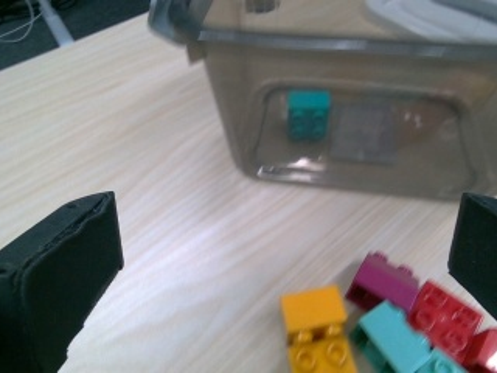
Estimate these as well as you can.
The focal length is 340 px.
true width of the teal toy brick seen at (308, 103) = 2 cm
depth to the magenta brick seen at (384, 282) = 18 cm
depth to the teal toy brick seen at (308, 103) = 18 cm
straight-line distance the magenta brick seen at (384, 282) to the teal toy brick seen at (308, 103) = 10 cm
